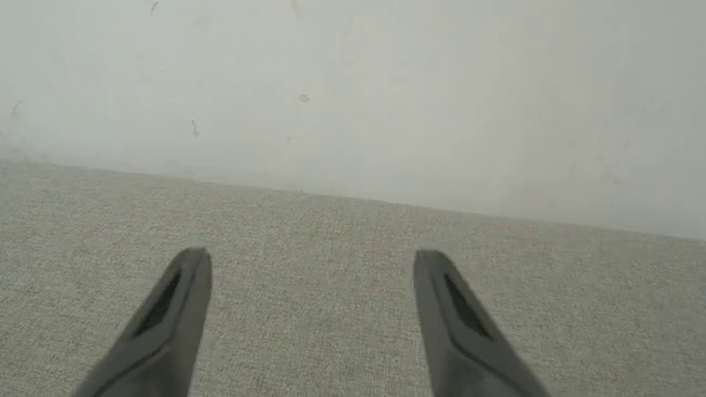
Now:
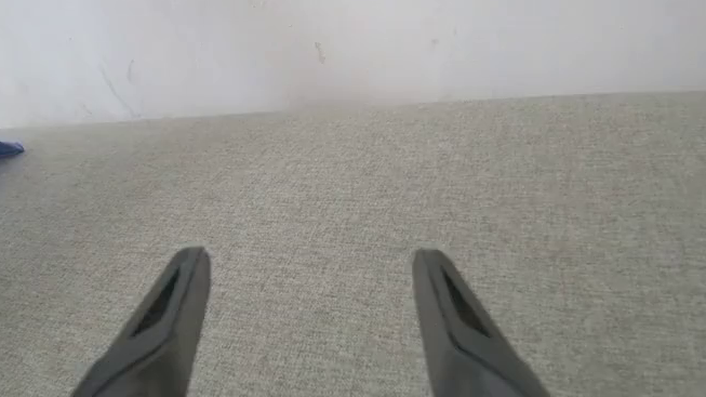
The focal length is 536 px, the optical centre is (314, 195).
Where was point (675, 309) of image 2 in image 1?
[383, 364]
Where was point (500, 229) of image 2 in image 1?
[294, 301]
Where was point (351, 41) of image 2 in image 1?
[223, 125]
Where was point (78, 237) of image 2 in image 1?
out of view
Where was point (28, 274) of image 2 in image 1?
out of view
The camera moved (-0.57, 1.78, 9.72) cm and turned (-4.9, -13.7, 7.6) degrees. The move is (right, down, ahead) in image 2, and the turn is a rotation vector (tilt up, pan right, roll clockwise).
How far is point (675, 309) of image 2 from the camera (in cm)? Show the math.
Same point in image 1: (383, 364)
Lens distortion: small
With the camera's turn undone = (383, 364) rotated by (4.9, 13.7, -7.6) degrees = (537, 304)
Shift in x = 537 - 675 = -138 px
Pixels from centre = 537 - 314 = 223 px
Depth = (focal length * move right - pixels from centre * move ahead) / shift = (536 * (-0.57) - 223 * 9.72) / (-138) = (-305.52 - 2167.56) / (-138) = -2473.08 / (-138) = 17.9 cm
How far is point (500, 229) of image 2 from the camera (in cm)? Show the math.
Same point in image 1: (294, 301)
Lens distortion: small
With the camera's turn undone = (294, 301) rotated by (4.9, 13.7, -7.6) degrees = (434, 249)
Shift in x = 434 - 500 = -66 px
Pixels from centre = 434 - 314 = 120 px
Depth = (focal length * move right - pixels from centre * move ahead) / shift = (536 * (-0.57) - 120 * 9.72) / (-66) = (-305.52 - 1166.4) / (-66) = -1471.92 / (-66) = 22.3 cm
